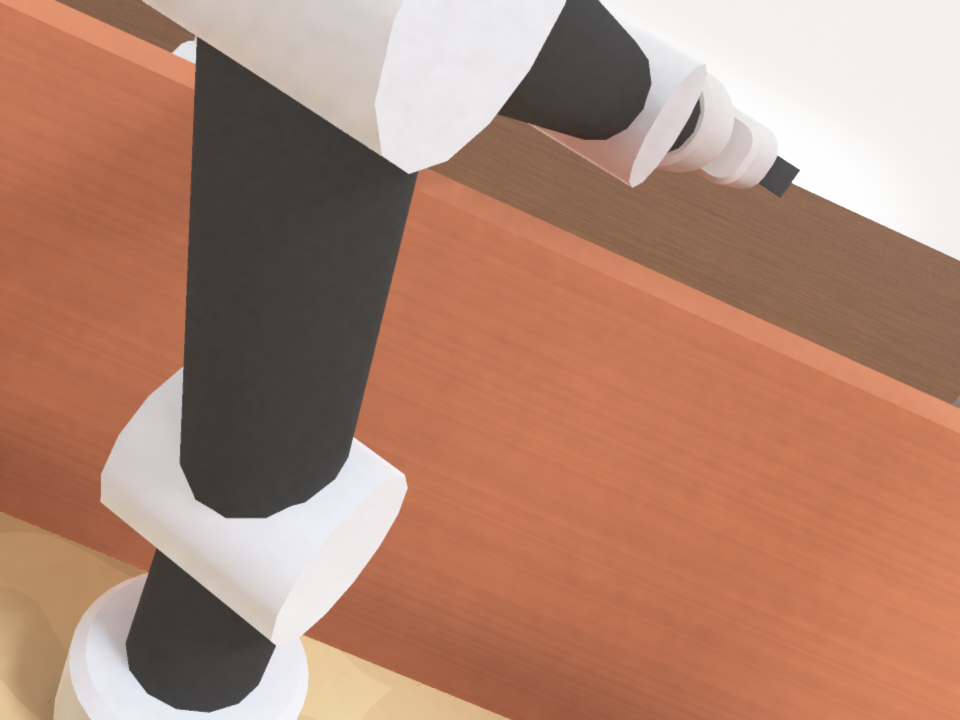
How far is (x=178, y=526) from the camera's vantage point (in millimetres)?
265

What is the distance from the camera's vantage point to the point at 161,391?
0.270m

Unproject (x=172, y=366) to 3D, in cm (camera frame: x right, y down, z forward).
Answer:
(-11.4, 0.2, 38.3)

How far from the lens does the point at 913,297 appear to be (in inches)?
148.54

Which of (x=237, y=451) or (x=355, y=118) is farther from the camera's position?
(x=237, y=451)

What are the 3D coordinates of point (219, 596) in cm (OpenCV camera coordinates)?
(-6.8, 6.2, 26.9)

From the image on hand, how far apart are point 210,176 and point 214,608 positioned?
0.141m

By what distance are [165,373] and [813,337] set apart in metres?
2.924

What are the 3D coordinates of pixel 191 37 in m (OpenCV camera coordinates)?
(-0.850, -0.950, 3.038)

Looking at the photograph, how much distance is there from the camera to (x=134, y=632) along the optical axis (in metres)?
0.307

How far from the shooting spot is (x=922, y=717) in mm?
417

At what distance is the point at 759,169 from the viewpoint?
552mm

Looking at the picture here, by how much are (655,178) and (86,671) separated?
354.9 centimetres

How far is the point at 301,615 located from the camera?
0.910 feet

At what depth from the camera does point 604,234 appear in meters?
3.084

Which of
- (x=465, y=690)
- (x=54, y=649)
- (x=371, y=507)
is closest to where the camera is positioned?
(x=371, y=507)

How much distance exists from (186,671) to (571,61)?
0.200 m

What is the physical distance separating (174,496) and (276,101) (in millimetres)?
131

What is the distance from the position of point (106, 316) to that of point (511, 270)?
151mm

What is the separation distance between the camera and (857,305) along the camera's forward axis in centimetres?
346.6

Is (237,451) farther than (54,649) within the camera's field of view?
No

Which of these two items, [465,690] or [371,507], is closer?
[371,507]

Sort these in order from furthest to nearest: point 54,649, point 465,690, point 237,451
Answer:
1. point 465,690
2. point 54,649
3. point 237,451
